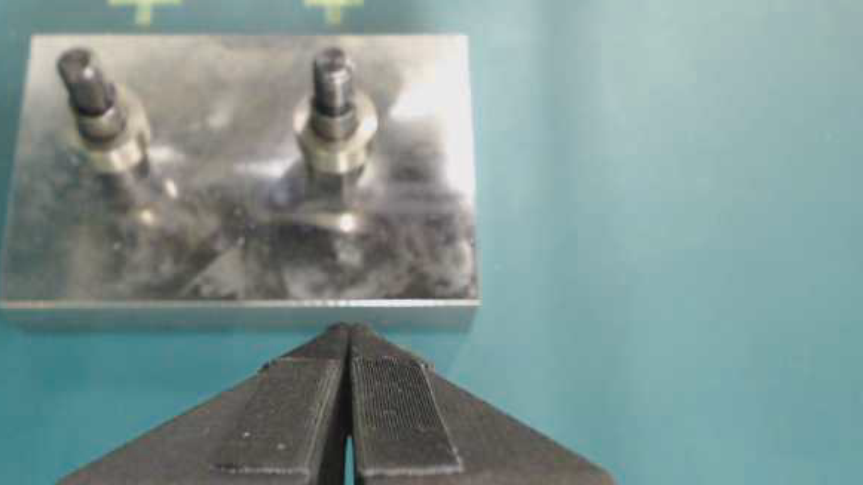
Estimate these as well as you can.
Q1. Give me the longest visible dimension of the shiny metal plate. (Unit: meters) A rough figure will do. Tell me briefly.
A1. The longest visible dimension of the shiny metal plate is 0.15 m.

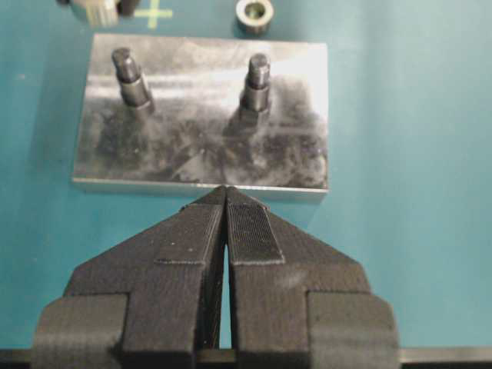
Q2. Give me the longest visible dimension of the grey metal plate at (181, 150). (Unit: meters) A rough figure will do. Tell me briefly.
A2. The longest visible dimension of the grey metal plate at (181, 150) is 0.15 m.

